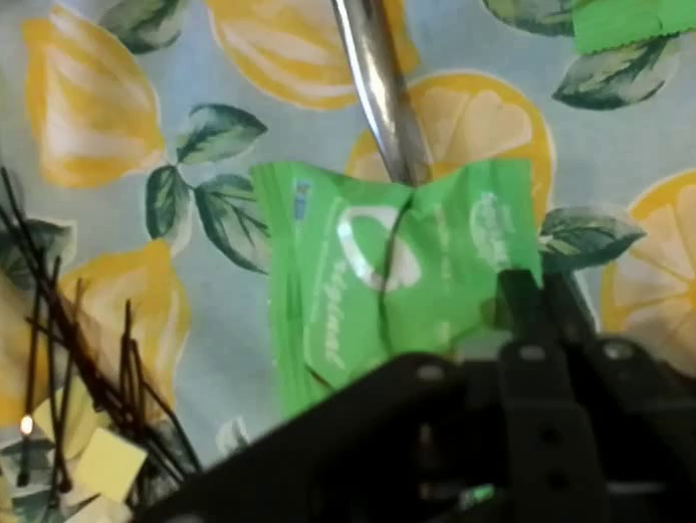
In this image, the depth of the green sachet at column 401, row 265 is roughly 0.174 metres.
Between the surface at column 52, row 232 and the surface at column 251, row 45, the object deeper in the scene is the surface at column 52, row 232.
Measured from the camera, the surface at column 150, row 430 is 0.316 metres away.
